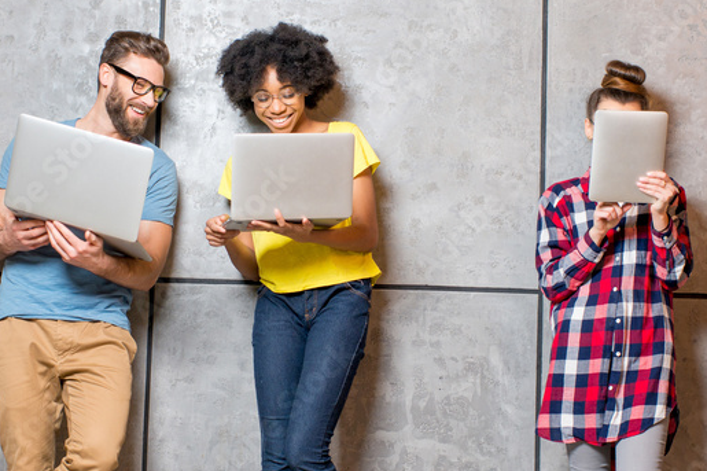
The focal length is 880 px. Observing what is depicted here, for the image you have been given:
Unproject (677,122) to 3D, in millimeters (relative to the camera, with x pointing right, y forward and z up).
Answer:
(1028, 2826, 357)

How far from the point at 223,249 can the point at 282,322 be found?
0.40 m

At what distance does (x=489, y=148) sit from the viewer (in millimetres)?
2805

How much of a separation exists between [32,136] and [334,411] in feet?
3.46

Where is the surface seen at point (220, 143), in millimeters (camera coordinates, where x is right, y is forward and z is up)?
(-421, 2790, 290)

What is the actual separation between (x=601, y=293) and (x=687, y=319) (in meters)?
0.52

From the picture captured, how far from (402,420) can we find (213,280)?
736mm

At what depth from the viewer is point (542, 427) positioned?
247cm

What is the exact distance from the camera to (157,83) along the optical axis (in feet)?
8.51

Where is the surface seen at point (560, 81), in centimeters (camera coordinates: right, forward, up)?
(66, 282, 49)

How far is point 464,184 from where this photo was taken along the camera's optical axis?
2.80 m

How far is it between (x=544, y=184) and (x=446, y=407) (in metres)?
0.76

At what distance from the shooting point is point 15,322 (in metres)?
2.45

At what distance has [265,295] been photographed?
8.35 feet

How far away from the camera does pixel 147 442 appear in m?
2.73

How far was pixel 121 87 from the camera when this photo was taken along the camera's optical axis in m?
2.57

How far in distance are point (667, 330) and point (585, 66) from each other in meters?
0.90

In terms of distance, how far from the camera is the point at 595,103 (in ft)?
8.54
